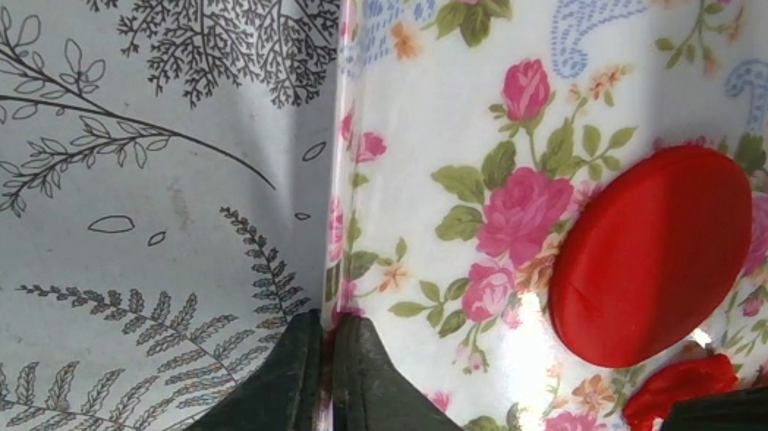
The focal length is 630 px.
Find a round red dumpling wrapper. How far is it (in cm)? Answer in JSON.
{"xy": [658, 241], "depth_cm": 16.4}
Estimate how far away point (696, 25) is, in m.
0.14
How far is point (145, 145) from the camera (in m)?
0.12
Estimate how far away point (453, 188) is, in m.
0.14
